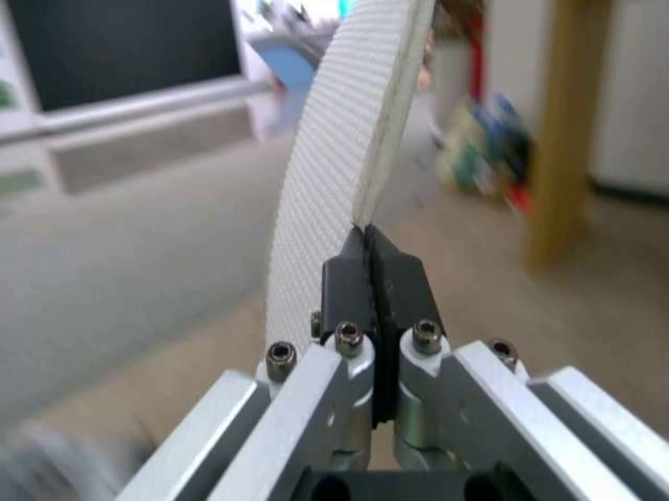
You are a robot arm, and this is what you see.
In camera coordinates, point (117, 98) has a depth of 408 centimetres.
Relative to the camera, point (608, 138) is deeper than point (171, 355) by 35 centimetres.
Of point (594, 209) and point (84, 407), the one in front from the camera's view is point (84, 407).
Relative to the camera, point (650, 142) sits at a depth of 122 centimetres.
